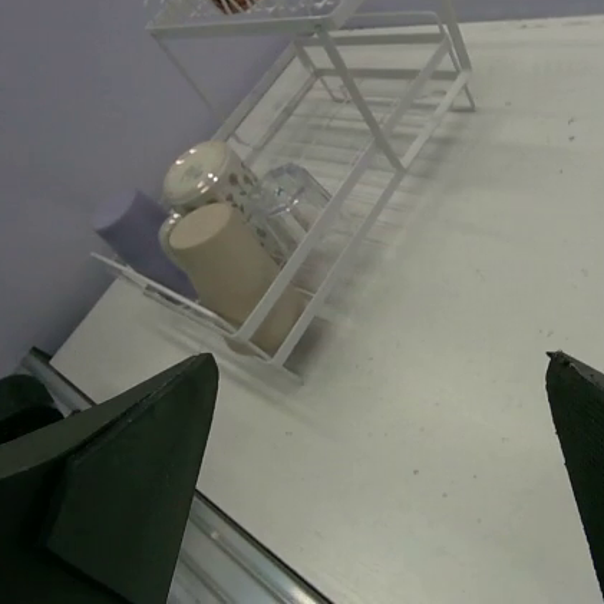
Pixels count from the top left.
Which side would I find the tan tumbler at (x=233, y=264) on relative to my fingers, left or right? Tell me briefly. My answer: left.
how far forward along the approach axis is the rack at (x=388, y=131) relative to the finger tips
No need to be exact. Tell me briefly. Approximately 38 cm.
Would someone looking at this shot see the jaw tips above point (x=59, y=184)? No.
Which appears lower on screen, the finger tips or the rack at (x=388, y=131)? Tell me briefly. The finger tips are lower in the photo.
